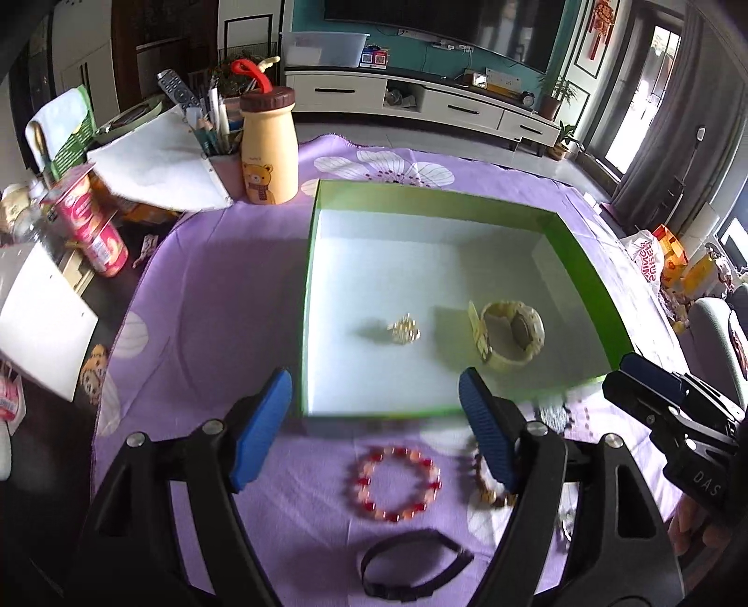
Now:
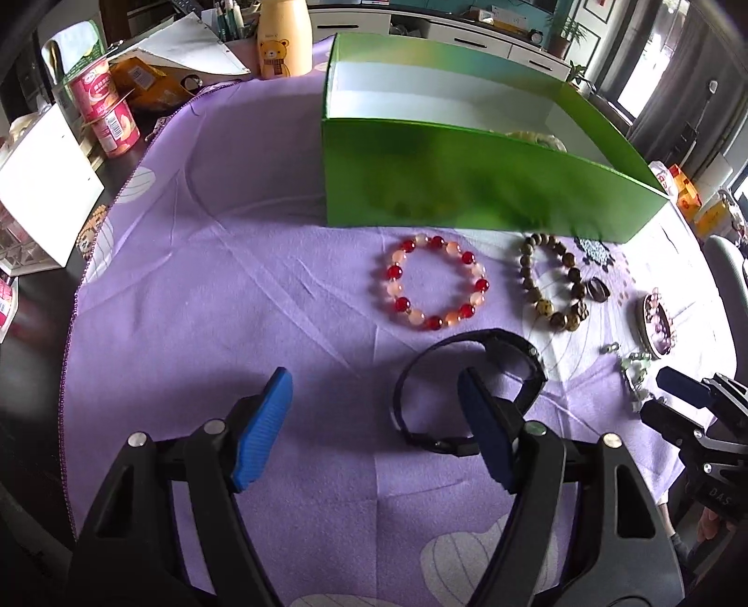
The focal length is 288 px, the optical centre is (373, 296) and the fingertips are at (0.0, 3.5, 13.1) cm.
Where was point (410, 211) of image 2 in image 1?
[381, 425]
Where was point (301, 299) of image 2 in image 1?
[292, 498]
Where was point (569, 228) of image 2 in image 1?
[531, 404]
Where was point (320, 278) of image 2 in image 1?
[306, 484]
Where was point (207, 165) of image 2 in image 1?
[196, 336]
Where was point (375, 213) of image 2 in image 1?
[350, 427]
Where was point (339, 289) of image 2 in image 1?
[321, 492]
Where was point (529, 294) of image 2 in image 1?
[477, 484]
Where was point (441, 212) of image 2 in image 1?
[409, 422]
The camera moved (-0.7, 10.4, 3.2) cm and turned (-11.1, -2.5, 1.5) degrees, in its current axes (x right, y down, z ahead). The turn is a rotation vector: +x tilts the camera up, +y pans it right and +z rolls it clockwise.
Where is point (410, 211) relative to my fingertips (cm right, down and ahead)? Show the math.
Same point in image 1: (381, 425)
Lens distortion: too large to triangulate
Depth: about 15.7 cm
Right of the camera: about 2.1 cm
Down from the camera: about -4.8 cm
From the fingertips = (right, down, depth) - fingertips = (2.1, -4.8, 15.7) - (0.0, 3.5, 13.1) = (2.1, -8.3, 2.6) cm
Between the fingers? no
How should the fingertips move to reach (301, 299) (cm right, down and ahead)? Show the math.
Same point in image 1: (292, 498)
Lens distortion: too large to triangulate
Depth: about 14.5 cm
Right of the camera = (x - centre x) * depth / focal length = (301 - 373) * 14.5 / 288 = -3.6 cm
Down from the camera = (y - centre y) * depth / focal length = (299 - 296) * 14.5 / 288 = 0.2 cm
From the fingertips = (right, down, depth) - fingertips = (-3.6, 0.2, 14.5) - (0.0, 3.5, 13.1) = (-3.6, -3.3, 1.4) cm
Between the fingers? no
